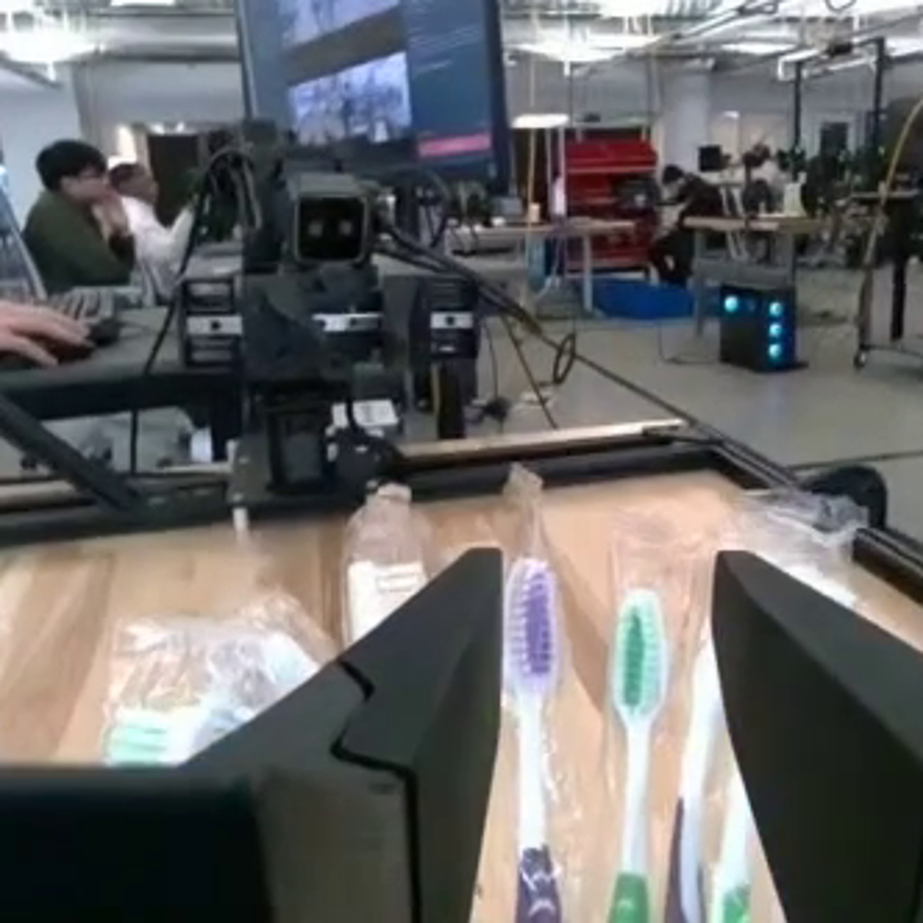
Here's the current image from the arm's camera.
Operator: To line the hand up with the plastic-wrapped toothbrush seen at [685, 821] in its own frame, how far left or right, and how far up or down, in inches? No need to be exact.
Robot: Shift 1 in to the right and 4 in down.
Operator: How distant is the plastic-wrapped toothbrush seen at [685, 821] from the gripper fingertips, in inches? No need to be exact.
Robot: 4 in from the fingertips.
